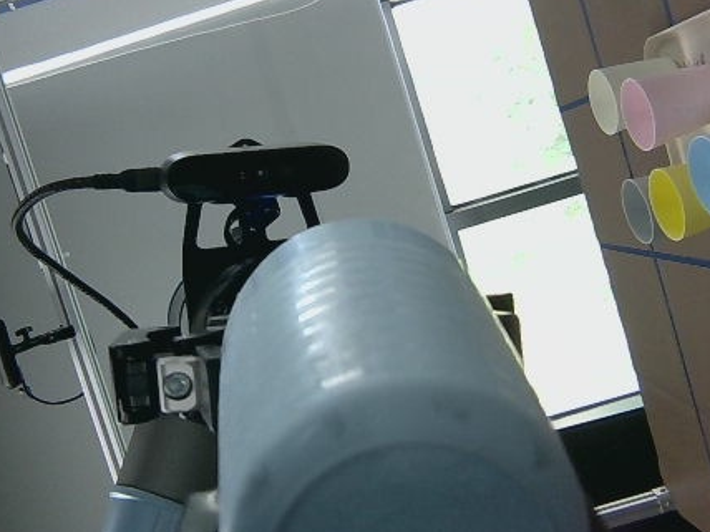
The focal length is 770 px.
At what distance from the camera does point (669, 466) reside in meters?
1.362

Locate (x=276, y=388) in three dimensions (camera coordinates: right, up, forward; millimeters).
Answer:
(-13, -20, 123)

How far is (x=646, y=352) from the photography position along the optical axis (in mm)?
1289

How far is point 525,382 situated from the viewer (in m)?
0.131

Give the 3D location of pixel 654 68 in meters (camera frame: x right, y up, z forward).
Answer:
(0.332, 0.219, 0.853)

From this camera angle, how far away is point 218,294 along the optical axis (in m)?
0.324

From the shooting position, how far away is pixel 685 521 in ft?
4.444

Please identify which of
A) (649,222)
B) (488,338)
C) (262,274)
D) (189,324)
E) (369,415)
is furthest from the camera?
(649,222)

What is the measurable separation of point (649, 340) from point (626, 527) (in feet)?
1.677

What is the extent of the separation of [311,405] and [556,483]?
0.129 feet

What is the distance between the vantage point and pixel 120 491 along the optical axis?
43.9 cm

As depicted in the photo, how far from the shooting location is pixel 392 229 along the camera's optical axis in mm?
165

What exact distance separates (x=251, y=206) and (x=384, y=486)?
25.0 cm

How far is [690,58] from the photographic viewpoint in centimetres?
81.3

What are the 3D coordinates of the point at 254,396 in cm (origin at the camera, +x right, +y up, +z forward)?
(-1.7, -2.2, 12.8)

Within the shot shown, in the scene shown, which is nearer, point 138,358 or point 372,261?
point 372,261

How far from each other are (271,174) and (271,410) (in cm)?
24.1

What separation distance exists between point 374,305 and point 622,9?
0.930 metres

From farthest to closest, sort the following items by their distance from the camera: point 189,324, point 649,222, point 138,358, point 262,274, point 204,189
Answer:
point 649,222
point 204,189
point 189,324
point 138,358
point 262,274

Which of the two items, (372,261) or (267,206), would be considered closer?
(372,261)

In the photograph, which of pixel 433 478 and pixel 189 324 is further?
pixel 189 324

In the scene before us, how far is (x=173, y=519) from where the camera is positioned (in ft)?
1.417

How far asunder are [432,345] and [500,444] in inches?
0.75
